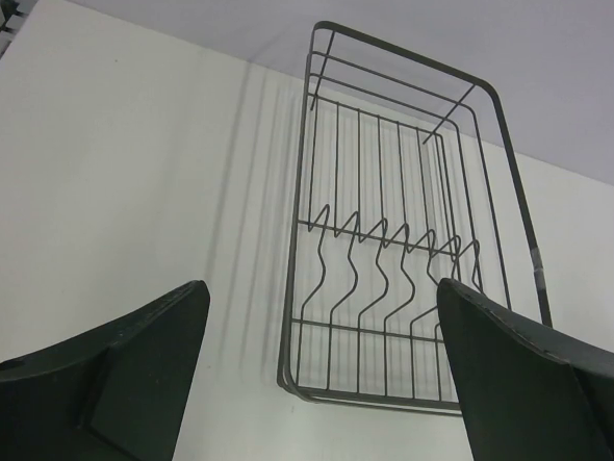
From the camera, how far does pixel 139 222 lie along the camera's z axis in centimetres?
40.2

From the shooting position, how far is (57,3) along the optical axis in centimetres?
49.1

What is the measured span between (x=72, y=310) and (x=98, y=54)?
30.4 cm

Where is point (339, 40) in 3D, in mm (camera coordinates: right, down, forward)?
(42, -241, 515)

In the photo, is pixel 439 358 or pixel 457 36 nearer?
pixel 439 358

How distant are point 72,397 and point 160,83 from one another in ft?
1.57

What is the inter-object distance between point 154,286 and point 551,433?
0.36 meters

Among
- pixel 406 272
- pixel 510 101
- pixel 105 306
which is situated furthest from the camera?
pixel 510 101

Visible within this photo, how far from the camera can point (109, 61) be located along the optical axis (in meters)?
0.48

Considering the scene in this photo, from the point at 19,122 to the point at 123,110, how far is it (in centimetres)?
9.7

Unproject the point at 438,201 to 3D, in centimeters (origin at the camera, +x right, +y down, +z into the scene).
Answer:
(17.9, -3.9, 54.7)

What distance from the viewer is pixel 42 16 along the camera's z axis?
18.76 inches

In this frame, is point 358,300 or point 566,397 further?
point 358,300

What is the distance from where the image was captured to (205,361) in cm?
36.4

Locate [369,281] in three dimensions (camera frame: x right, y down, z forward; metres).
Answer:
(0.071, 0.057, 0.453)

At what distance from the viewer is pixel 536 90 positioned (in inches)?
21.82

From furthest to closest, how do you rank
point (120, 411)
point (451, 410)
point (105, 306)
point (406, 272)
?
1. point (406, 272)
2. point (451, 410)
3. point (105, 306)
4. point (120, 411)

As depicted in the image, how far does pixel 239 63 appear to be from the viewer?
54.4 cm

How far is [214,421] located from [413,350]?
0.706 feet

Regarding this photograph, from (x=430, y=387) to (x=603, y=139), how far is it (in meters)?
0.50

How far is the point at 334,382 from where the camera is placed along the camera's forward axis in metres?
0.39

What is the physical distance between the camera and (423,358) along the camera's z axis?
1.413 feet

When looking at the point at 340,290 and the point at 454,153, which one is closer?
the point at 340,290
